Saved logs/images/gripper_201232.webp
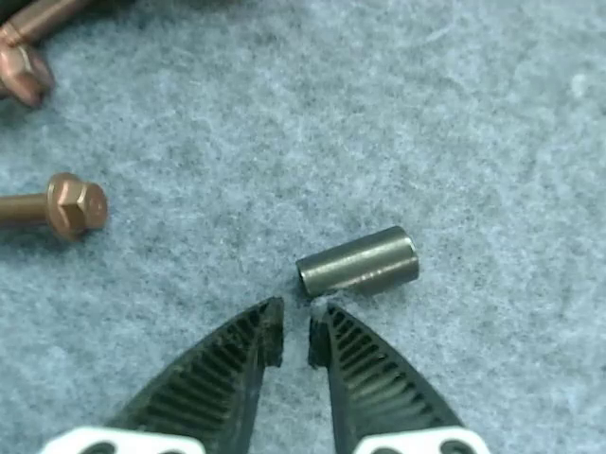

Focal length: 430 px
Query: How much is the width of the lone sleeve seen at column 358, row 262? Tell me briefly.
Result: Something like 17 mm.
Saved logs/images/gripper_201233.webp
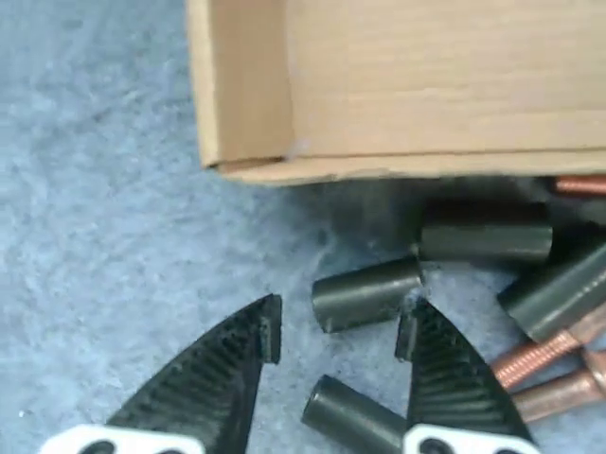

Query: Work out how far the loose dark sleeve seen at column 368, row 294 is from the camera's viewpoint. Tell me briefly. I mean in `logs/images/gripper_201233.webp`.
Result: That's 129 mm.
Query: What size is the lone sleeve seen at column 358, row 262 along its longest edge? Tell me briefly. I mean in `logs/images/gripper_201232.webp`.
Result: Roughly 35 mm at its longest.
